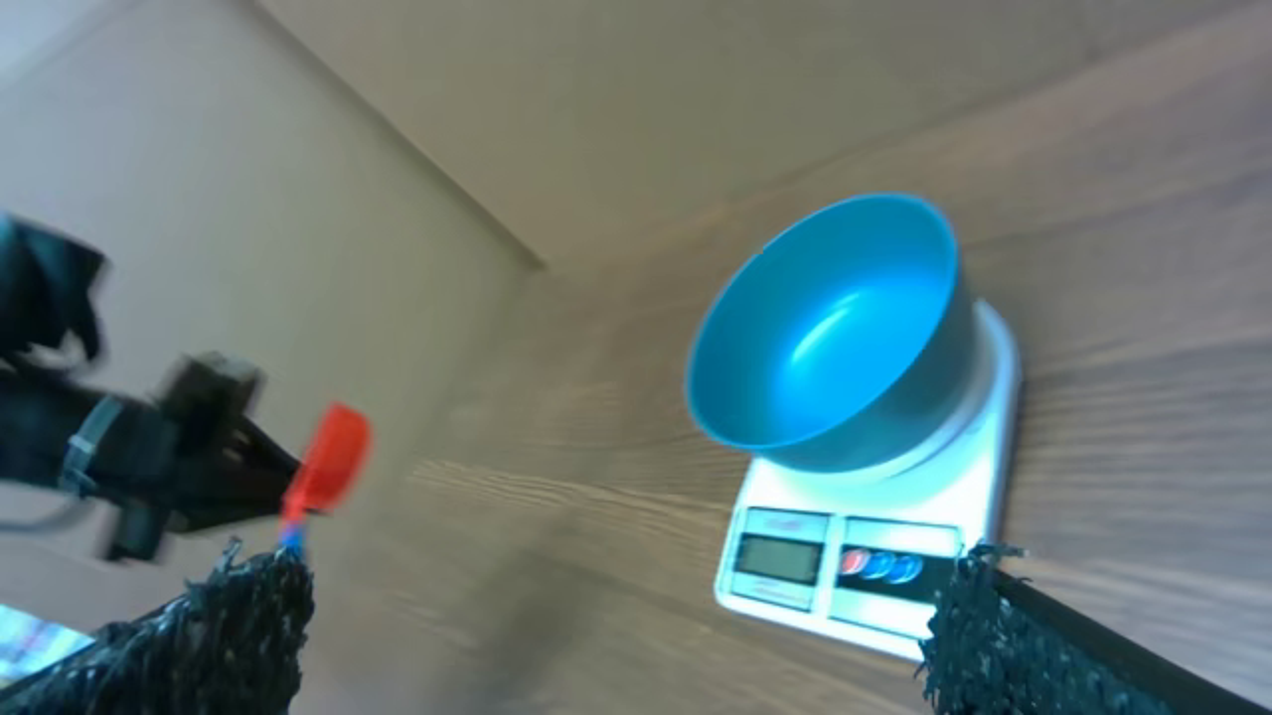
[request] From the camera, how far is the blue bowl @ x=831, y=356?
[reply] 411mm.
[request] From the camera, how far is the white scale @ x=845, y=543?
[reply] 347mm.
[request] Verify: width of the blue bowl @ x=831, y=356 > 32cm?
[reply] No.
